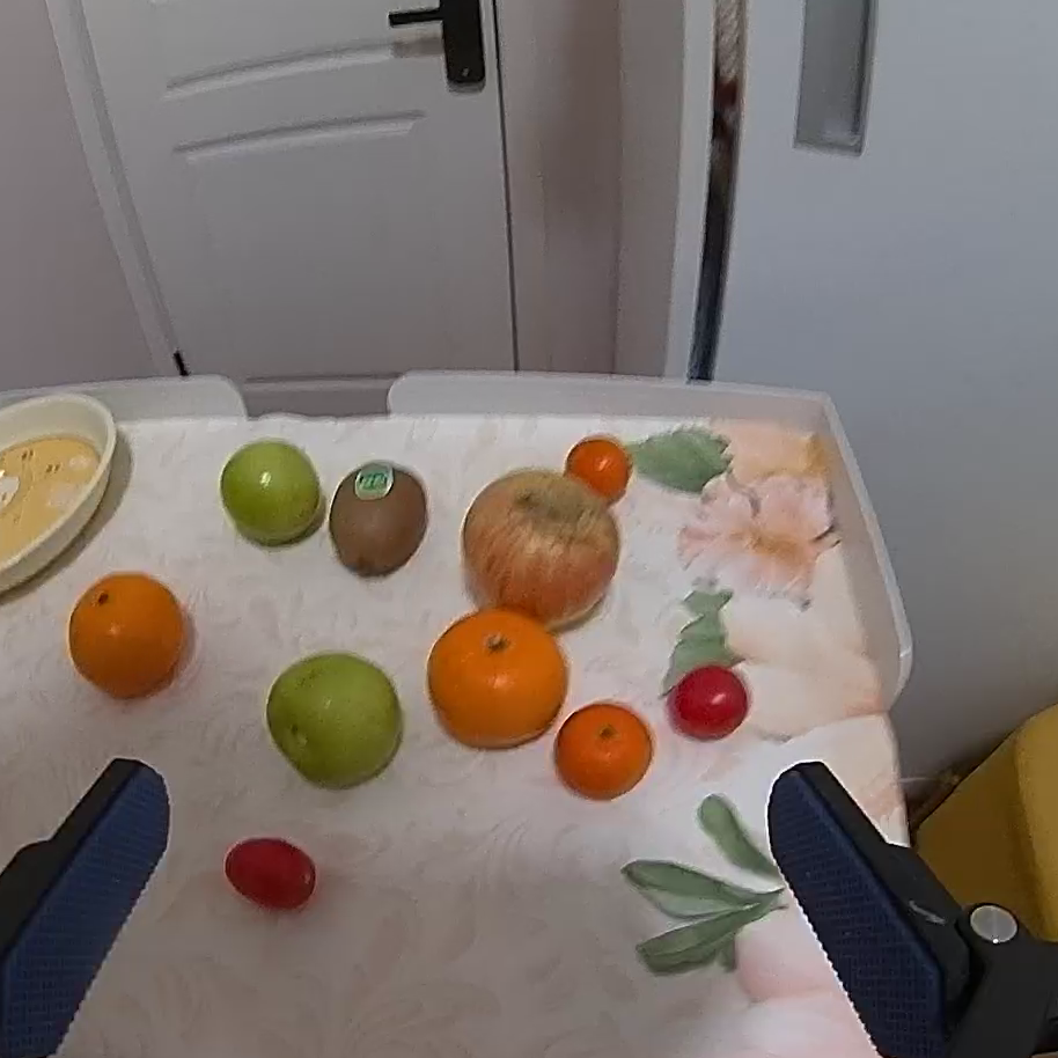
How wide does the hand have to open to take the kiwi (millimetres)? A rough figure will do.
50 millimetres
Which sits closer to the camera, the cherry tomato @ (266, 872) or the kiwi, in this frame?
the cherry tomato
